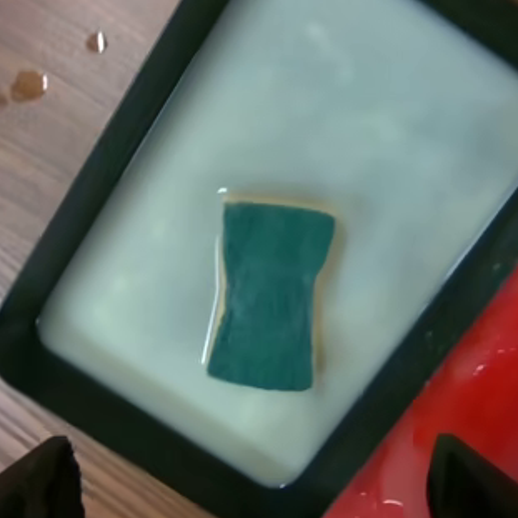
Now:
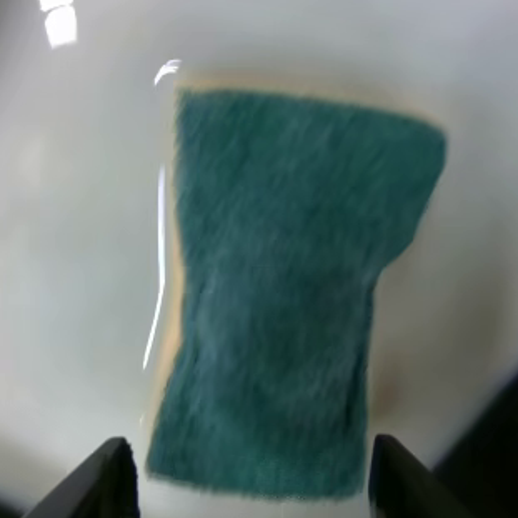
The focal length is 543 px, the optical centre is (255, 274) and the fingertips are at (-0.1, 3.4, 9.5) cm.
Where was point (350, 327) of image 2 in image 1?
[300, 302]
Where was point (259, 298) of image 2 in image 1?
[258, 289]
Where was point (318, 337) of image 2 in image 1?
[284, 306]
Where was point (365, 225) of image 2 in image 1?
[302, 257]
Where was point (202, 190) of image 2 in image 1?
[233, 244]
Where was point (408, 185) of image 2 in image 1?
[320, 240]
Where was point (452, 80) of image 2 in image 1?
[348, 195]
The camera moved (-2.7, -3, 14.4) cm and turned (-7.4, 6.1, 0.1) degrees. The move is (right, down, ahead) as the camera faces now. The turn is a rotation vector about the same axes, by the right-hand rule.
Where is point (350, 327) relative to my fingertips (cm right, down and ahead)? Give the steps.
Same point in image 1: (300, 302)
Lens distortion: small
Corrected for the turn = (300, 302) rotated by (7.4, -6.1, -0.1) degrees = (242, 232)
Disparity in x = 242 - 350 = -108 px
Pixels from centre = 242 - 255 = -13 px
Depth = (focal length * move right - pixels from centre * move ahead) / disparity = (543 * (-2.7) - (-13) * 14.4) / (-108) = (-1466.1 - (-187.2)) / (-108) = -1278.9 / (-108) = 11.8 cm
Right of the camera = (x - centre x) * depth / focal length = (350 - 255) * 11.8 / 543 = 2.1 cm
Down from the camera = (y - centre y) * depth / focal length = (327 - 274) * 11.8 / 543 = 1.2 cm
From the fingertips = (right, down, depth) - fingertips = (2.1, 1.2, 11.8) - (-0.1, 3.4, 9.5) = (2.2, -2.2, 2.3) cm
Between the fingers? no
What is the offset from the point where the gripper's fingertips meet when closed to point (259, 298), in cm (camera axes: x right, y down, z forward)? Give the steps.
Same point in image 1: (258, 289)
Lens distortion: small
Corrected for the turn = (258, 289) rotated by (7.4, -6.1, -0.1) degrees = (200, 219)
Disparity in y = 219 - 298 = -79 px
Pixels from centre = 219 - 274 = -55 px
Depth = (focal length * move down - pixels from centre * move ahead) / disparity = (543 * (-3) - (-55) * 14.4) / (-79) = (-1629 - (-792)) / (-79) = -837 / (-79) = 10.6 cm
Right of the camera = (x - centre x) * depth / focal length = (259 - 255) * 10.6 / 543 = 0.1 cm
Down from the camera = (y - centre y) * depth / focal length = (298 - 274) * 10.6 / 543 = 0.5 cm
From the fingertips = (right, down, depth) - fingertips = (0.1, 0.5, 10.6) - (-0.1, 3.4, 9.5) = (0.2, -2.9, 1.1) cm
Between the fingers? no
